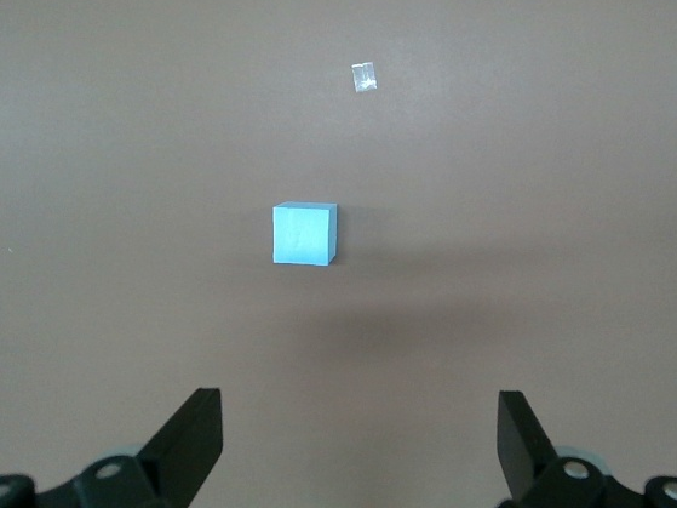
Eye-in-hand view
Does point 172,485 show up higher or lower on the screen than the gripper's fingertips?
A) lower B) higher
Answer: A) lower
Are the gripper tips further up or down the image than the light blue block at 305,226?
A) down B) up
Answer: A) down
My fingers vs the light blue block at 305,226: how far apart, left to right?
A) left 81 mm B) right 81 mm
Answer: A) left 81 mm
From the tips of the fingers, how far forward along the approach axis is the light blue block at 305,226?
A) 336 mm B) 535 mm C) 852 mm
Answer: A) 336 mm
